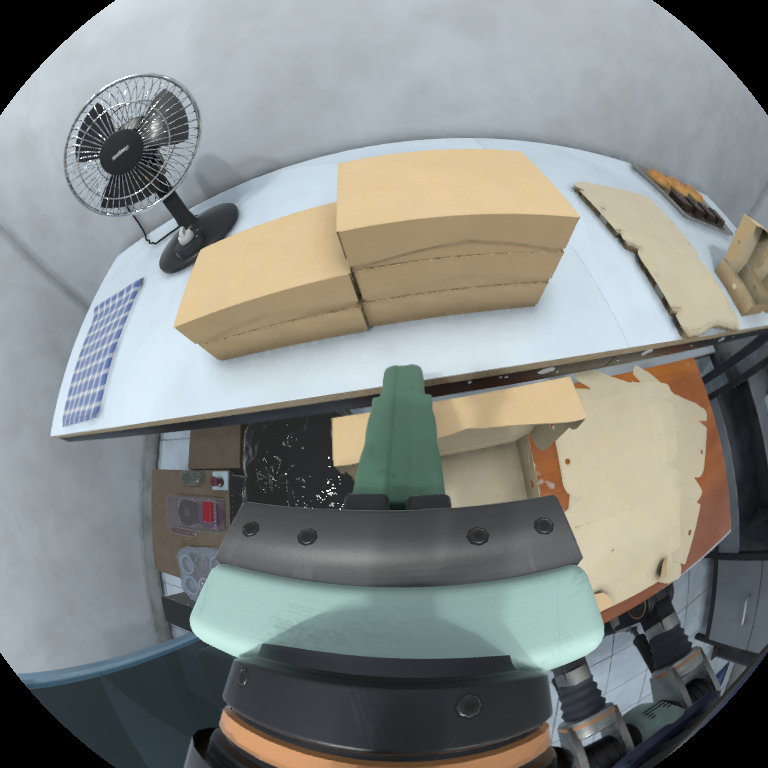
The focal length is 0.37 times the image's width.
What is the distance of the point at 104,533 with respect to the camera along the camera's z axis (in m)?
0.654

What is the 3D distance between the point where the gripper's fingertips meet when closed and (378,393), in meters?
0.116

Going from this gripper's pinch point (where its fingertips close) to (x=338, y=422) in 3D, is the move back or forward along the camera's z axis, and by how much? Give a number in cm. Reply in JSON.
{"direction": "forward", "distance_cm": 3.4}

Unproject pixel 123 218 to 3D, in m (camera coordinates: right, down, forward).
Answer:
(-0.815, -0.518, 0.501)

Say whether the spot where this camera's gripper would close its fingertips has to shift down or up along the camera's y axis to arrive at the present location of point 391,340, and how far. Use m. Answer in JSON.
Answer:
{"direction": "up", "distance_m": 0.041}

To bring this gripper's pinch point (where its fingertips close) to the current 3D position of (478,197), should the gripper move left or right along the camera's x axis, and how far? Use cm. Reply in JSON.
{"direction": "right", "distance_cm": 5.9}

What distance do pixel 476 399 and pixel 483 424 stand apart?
0.065 feet

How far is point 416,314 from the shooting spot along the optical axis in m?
0.277

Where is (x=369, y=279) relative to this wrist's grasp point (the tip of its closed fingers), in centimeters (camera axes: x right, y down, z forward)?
(-2.4, -8.3, 5.6)

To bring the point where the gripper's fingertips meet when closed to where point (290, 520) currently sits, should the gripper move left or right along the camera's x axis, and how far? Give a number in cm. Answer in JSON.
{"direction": "left", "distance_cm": 3.4}

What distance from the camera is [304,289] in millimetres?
220

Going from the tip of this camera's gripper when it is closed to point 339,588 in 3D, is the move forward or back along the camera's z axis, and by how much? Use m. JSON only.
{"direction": "back", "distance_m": 0.125}

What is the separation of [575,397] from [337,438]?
18.0 centimetres

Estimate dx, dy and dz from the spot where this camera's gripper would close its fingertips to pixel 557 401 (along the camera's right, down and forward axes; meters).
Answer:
(0.116, 0.016, 0.013)

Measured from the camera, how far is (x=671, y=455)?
0.305 metres

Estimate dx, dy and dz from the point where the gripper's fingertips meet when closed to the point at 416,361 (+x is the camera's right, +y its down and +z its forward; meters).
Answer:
(0.019, -0.018, 0.103)

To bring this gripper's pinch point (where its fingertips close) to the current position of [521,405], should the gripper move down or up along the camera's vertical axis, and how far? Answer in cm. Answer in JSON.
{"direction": "down", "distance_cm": 1.9}

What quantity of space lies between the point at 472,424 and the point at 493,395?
2.8cm

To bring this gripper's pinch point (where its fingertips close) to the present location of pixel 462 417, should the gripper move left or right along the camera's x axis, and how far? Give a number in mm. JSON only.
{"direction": "right", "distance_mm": 42}

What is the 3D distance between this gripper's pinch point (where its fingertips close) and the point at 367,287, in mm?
106
